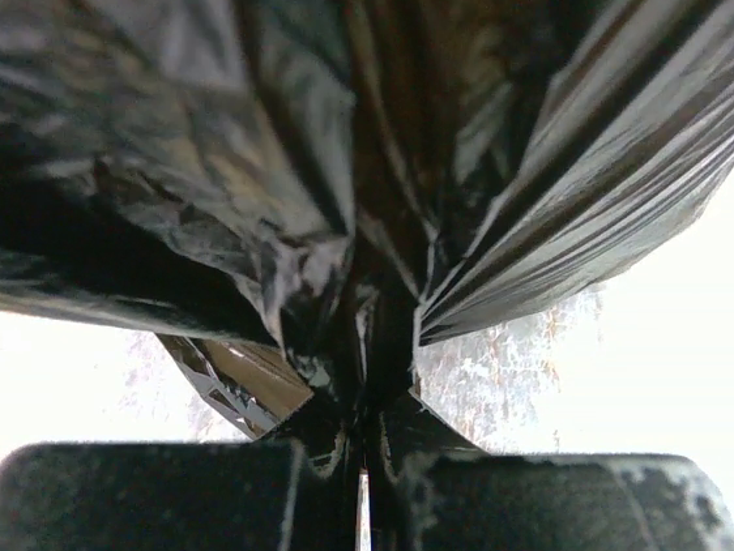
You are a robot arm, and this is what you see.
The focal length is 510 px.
| estimated 3D distance, point (x=647, y=408) to point (x=700, y=337) | 1.2 inches |
| more distant: point (x=647, y=408) or point (x=182, y=530) | point (x=647, y=408) |
| true distance point (x=671, y=402) to point (x=171, y=469) | 7.4 inches |
| 3D dist point (x=182, y=530) to point (x=632, y=371) | 7.3 inches |
